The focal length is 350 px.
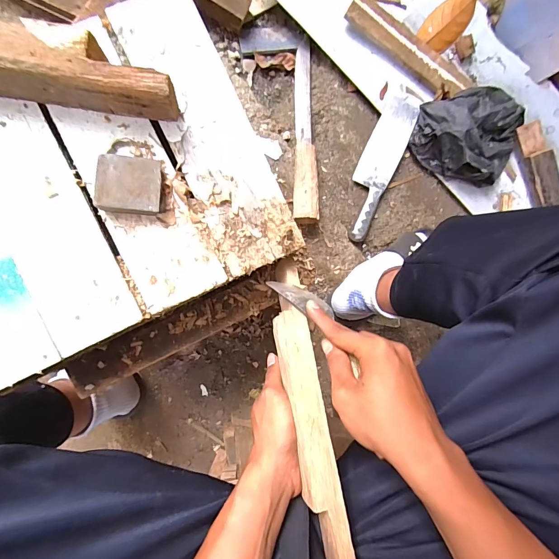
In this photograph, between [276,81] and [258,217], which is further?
[276,81]

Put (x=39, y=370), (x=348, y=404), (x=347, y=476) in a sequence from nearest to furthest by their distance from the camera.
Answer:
1. (x=348, y=404)
2. (x=39, y=370)
3. (x=347, y=476)

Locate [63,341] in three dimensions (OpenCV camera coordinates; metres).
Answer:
(-0.204, 0.058, 0.333)

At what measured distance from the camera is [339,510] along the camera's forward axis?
0.315 m

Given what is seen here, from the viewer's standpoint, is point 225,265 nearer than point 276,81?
Yes

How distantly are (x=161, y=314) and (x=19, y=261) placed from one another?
139 millimetres

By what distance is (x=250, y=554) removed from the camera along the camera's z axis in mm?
291

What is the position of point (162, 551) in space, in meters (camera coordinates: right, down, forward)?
(-0.094, 0.218, 0.282)

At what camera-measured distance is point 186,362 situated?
26.89 inches

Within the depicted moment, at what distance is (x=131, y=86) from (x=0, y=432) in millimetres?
342

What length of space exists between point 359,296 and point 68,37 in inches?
19.22

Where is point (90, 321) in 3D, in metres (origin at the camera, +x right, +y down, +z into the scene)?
(-0.180, 0.040, 0.336)

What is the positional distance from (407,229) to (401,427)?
56.5 centimetres

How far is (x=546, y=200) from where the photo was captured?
0.744 m

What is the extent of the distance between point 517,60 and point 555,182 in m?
0.260

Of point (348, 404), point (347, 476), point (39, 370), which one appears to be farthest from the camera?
point (347, 476)

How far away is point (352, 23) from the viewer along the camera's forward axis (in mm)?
665

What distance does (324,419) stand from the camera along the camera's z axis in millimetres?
337

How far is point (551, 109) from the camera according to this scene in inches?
28.39

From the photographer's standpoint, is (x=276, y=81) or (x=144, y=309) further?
(x=276, y=81)

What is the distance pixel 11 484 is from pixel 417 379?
32.0cm

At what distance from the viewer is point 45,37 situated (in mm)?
281

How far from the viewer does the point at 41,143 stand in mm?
338
